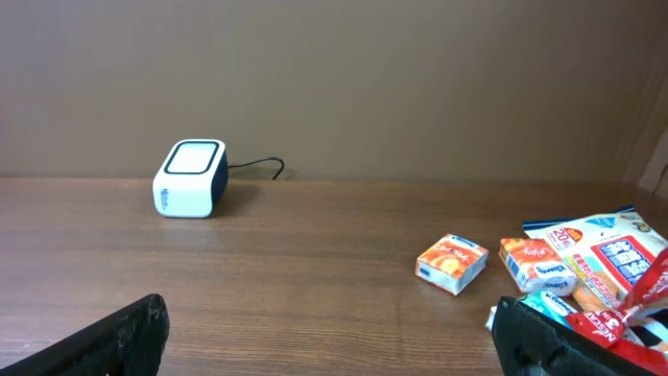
The orange box at (451, 262) on the left side of the tool?
[a] Yes [b] No
-> [b] No
Compute the distance along the gripper's forward axis from the finger tips to the orange box at (451, 262).
[a] 22.9 cm [b] 5.4 cm [c] 11.2 cm [d] 2.6 cm
-> [a] 22.9 cm
